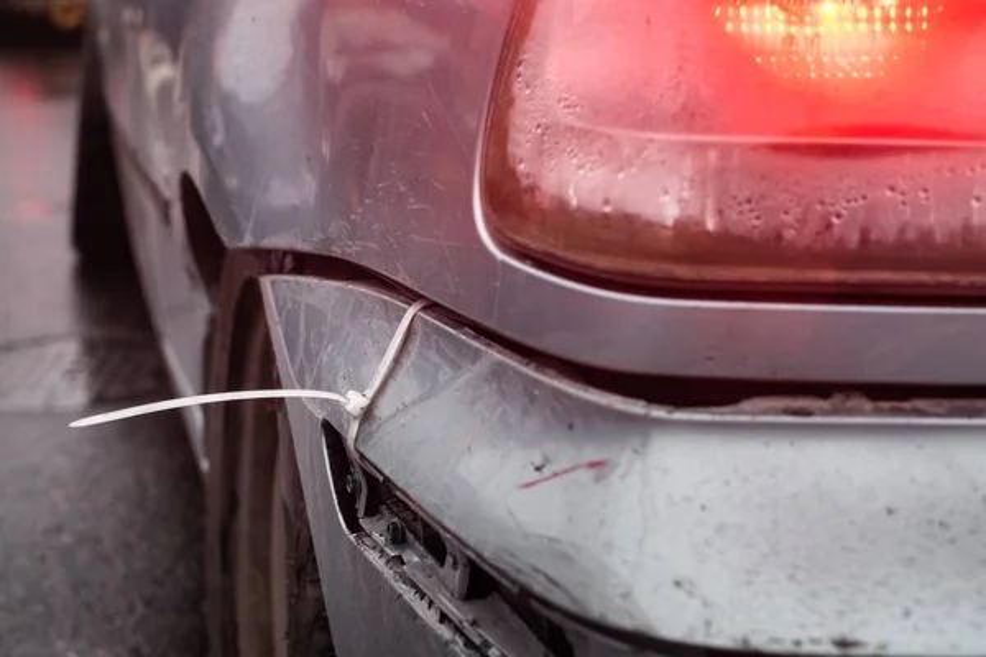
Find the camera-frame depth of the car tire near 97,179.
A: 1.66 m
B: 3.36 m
B
